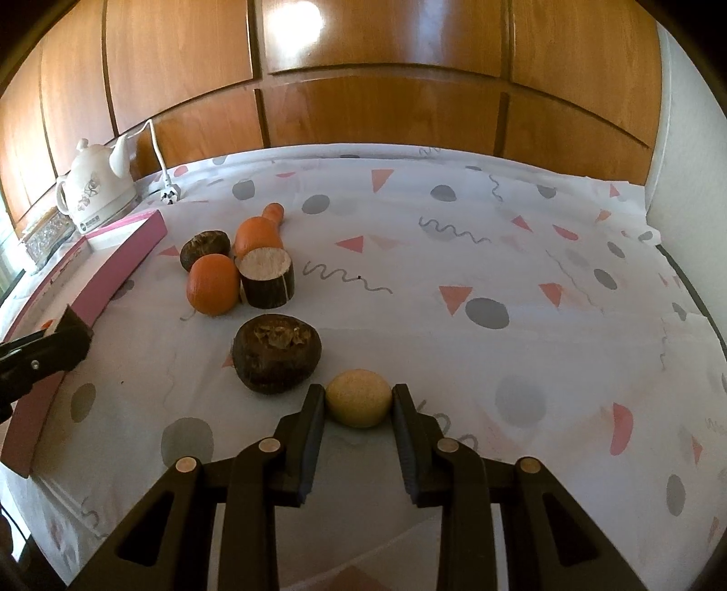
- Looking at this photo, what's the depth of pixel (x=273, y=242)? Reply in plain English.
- The range from the camera to pixel (x=273, y=242) is 7.3 inches.
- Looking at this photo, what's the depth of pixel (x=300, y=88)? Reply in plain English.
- The range from the camera to pixel (x=300, y=88) is 12.8 inches.
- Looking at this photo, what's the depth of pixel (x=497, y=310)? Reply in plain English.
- The range from the camera to pixel (x=497, y=310) is 6.5 inches.
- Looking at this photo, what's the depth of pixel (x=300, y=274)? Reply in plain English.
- The range from the camera to pixel (x=300, y=274) is 7.8 inches.
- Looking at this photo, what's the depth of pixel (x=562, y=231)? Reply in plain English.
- The range from the camera to pixel (x=562, y=231) is 9.6 inches.
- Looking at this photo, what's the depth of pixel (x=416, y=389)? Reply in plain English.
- The range from the camera to pixel (x=416, y=389) is 5.1 inches.
